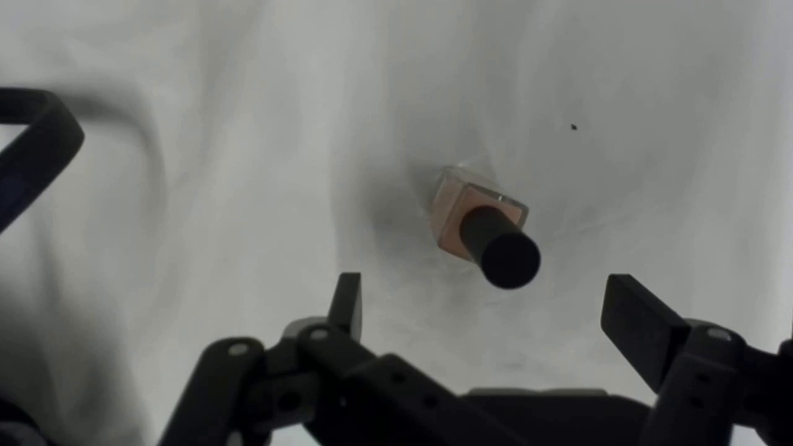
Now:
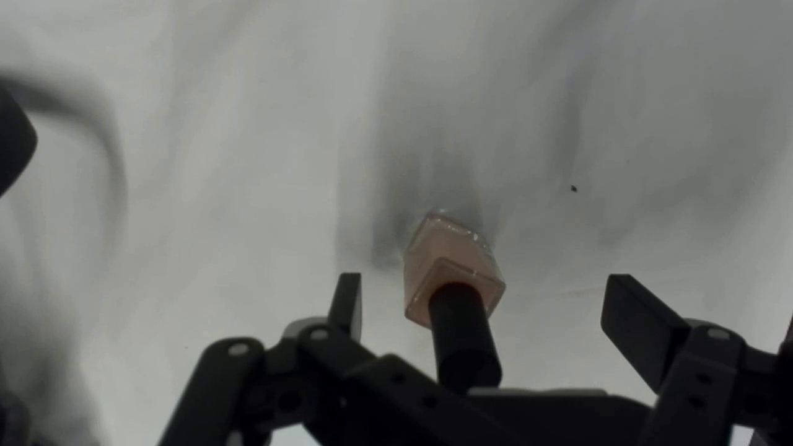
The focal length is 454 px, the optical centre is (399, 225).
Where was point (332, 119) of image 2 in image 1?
[347, 91]
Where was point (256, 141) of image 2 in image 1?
[281, 121]
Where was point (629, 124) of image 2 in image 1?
[611, 60]
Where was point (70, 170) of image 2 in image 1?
[114, 171]
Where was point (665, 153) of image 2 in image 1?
[648, 83]
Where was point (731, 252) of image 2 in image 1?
[727, 169]
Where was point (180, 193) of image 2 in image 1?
[215, 180]
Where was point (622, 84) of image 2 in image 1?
[599, 25]
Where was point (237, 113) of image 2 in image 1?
[262, 97]
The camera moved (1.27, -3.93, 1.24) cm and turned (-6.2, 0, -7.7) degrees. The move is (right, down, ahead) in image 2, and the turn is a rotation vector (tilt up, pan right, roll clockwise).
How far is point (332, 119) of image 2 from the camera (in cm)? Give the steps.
Same point in image 1: (347, 91)
Lens distortion: small
Without the rotation = (347, 91) rotated by (6.2, 0, 7.7) degrees = (367, 30)
Shift in y = 30 − 119 = -89 px
Pixels from centre = 30 − 225 = -195 px
Depth = (focal length × move down − pixels from centre × move ahead) ÷ shift = (454 × (-3.93) − (-195) × 1.24) ÷ (-89) = (-1784.22 − (-241.8)) ÷ (-89) = -1542.42 ÷ (-89) = 17.3 cm
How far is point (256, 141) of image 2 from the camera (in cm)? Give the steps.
Same point in image 1: (281, 121)
Lens distortion: small
Without the rotation = (281, 121) rotated by (6.2, 0, 7.7) degrees = (296, 52)
Shift in y = 52 − 141 = -89 px
Pixels from centre = 52 − 225 = -173 px
Depth = (focal length × move down − pixels from centre × move ahead) ÷ shift = (454 × (-3.93) − (-173) × 1.24) ÷ (-89) = (-1784.22 − (-214.52)) ÷ (-89) = -1569.7 ÷ (-89) = 17.6 cm
